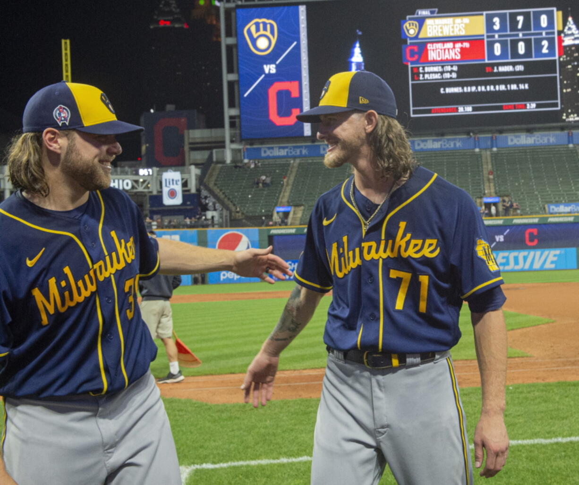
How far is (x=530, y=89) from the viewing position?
3419 cm

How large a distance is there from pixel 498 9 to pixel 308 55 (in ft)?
33.4

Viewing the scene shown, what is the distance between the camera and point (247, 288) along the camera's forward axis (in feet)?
86.3

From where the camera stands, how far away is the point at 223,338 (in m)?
12.5

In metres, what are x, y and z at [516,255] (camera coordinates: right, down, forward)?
(9.52, 0.54, 27.50)

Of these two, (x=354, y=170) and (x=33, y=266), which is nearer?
(x=33, y=266)

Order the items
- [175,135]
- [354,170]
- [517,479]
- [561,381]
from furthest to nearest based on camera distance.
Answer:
[175,135], [561,381], [517,479], [354,170]

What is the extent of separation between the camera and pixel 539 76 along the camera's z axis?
33938 mm

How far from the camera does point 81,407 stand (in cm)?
258

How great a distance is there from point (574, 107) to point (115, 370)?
36.4 m

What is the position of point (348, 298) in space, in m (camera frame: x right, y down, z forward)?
(0.25, 0.24, 2.82)

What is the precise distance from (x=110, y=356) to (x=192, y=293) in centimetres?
2264

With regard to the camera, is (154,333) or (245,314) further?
(245,314)

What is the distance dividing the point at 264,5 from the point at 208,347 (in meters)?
27.7

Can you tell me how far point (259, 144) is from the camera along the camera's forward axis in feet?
133

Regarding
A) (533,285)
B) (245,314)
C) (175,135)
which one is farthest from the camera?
(175,135)

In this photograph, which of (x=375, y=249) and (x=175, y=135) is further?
(x=175, y=135)

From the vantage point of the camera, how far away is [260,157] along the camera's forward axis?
135 ft

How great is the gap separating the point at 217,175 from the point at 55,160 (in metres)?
39.7

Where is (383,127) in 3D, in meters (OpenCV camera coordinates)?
(0.41, -0.51, 2.88)

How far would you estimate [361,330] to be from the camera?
2729mm

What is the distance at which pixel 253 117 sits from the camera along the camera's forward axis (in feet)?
116

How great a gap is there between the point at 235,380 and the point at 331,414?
20.5ft
